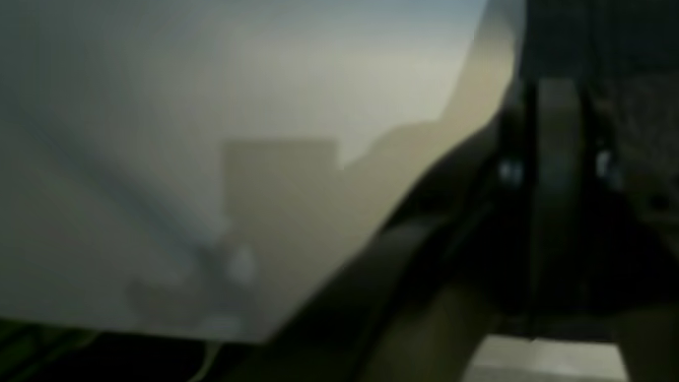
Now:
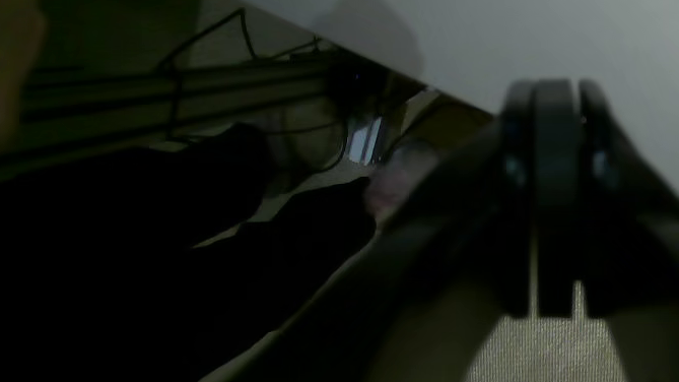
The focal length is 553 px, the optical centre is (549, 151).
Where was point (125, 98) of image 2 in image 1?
out of view
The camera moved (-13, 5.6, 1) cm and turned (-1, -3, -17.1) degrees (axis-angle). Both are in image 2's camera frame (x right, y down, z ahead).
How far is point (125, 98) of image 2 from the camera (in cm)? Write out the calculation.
In image 1: out of view, so can't triangulate
Depth by eye ≈ 47.3 cm
